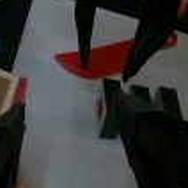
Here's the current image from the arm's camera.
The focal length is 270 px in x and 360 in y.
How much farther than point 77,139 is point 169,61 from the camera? 102 millimetres
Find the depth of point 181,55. 419 millimetres
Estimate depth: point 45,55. 355 millimetres
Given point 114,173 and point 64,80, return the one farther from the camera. Point 64,80
